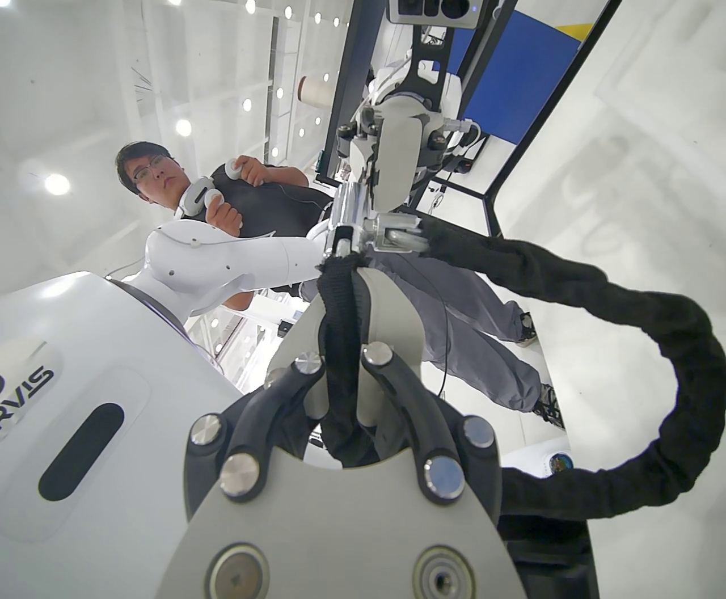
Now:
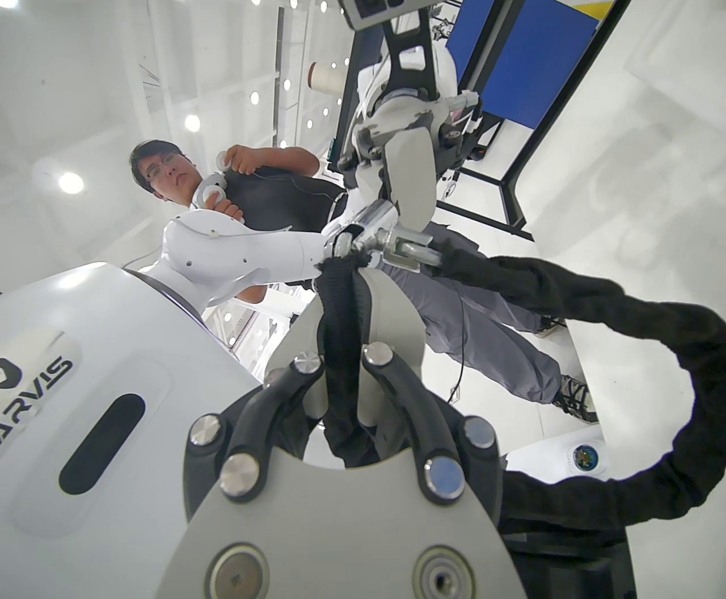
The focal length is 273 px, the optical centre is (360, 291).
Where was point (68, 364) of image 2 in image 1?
[49, 373]
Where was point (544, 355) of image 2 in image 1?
[525, 365]
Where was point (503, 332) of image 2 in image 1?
[485, 341]
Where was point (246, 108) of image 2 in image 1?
[238, 114]
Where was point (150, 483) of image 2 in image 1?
[127, 490]
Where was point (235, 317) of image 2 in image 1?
[222, 323]
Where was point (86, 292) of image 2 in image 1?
[69, 302]
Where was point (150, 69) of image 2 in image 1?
[142, 73]
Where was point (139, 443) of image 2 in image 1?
[118, 452]
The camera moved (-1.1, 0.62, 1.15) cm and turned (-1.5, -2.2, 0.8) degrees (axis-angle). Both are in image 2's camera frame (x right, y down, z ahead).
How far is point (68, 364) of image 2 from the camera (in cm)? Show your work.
In image 1: (49, 373)
Lens distortion: too large to triangulate
Estimated depth ≈ 17.2 cm
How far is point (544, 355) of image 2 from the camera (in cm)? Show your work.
In image 1: (525, 365)
Lens distortion: small
Without the rotation = (525, 365) rotated by (1.5, 2.2, -0.8) degrees = (539, 357)
Parallax in x = 539 - 544 = -5 px, too small to triangulate
Estimated depth ≈ 91.8 cm
